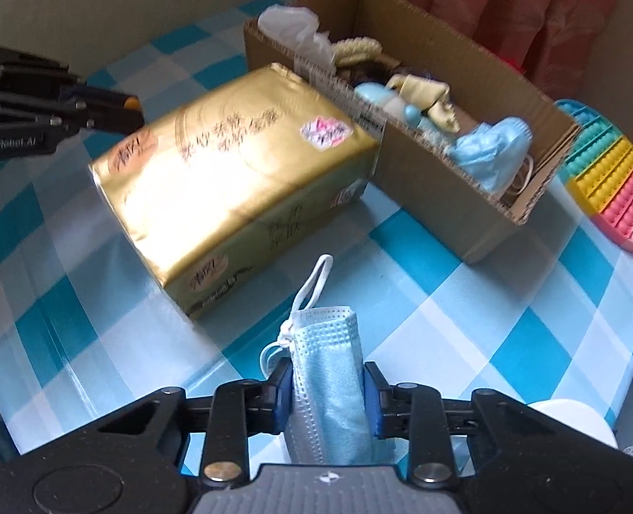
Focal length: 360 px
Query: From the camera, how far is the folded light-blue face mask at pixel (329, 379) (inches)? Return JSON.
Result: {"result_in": 4.8}
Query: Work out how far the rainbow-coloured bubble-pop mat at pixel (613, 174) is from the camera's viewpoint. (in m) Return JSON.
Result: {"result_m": 0.274}
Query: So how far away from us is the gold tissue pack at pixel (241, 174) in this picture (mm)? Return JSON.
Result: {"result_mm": 162}
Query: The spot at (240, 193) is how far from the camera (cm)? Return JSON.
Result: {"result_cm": 15.7}
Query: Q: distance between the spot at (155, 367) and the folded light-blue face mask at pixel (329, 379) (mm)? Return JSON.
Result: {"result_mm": 112}
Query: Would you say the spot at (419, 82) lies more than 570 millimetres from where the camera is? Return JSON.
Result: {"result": false}
